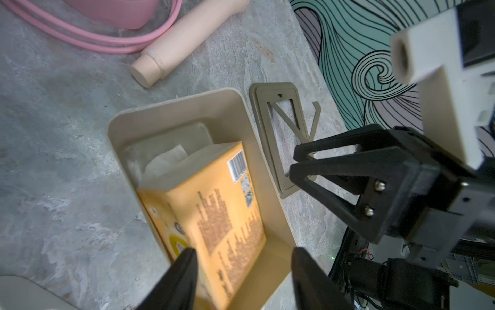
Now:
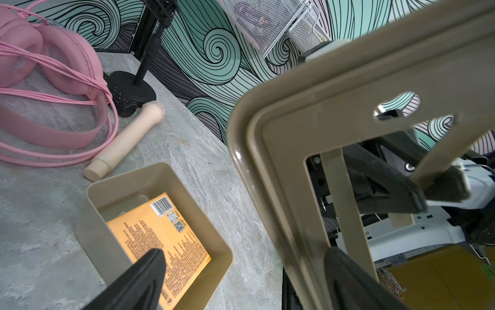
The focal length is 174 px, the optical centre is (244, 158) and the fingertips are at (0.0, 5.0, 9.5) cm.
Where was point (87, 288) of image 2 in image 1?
[122, 220]
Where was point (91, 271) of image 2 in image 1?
[128, 201]
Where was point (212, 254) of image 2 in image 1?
[268, 232]
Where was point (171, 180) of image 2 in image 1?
[243, 123]
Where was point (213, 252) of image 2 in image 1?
[269, 231]
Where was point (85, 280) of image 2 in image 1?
[121, 210]
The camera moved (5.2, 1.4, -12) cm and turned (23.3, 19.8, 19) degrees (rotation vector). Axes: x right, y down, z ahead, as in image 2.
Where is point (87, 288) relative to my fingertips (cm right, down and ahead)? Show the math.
Match in image 1: (122, 220)
Lens distortion: small
With the camera's turn undone = (122, 220) rotated by (-23.3, -19.8, -19) degrees = (-30, 494)
Disparity in y = 494 - 288 = 206 px
Pixels from centre = 494 - 158 = 336 px
Depth = (focal length * move down - pixels from centre * move ahead) / disparity = (174 * 1.4 - 336 * (-12)) / 206 = (243.6 - (-4032)) / 206 = 4275.6 / 206 = 20.8 cm
Right of the camera: about -18.9 cm
Down from the camera: about 14.7 cm
Offset = (right, down, depth) - fingertips = (-18.9, 14.7, 20.8) - (0.0, 5.0, 9.5) = (-18.9, 9.7, 11.3) cm
Is that point where the fingertips would close? no
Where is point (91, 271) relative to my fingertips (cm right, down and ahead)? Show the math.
Match in image 1: (128, 201)
Lens distortion: small
With the camera's turn undone = (128, 201) rotated by (-23.3, -19.8, -19) degrees = (-8, 428)
Disparity in y = 428 - 271 = 157 px
Pixels from centre = 428 - 158 = 270 px
Depth = (focal length * move down - pixels from centre * move ahead) / disparity = (174 * 1.4 - 270 * (-12)) / 157 = (243.6 - (-3240)) / 157 = 3483.6 / 157 = 22.2 cm
Right of the camera: about -19.6 cm
Down from the camera: about 13.6 cm
Offset = (right, down, depth) - fingertips = (-19.6, 13.6, 22.2) - (0.0, 5.0, 9.5) = (-19.6, 8.6, 12.7) cm
Is that point where the fingertips would close? no
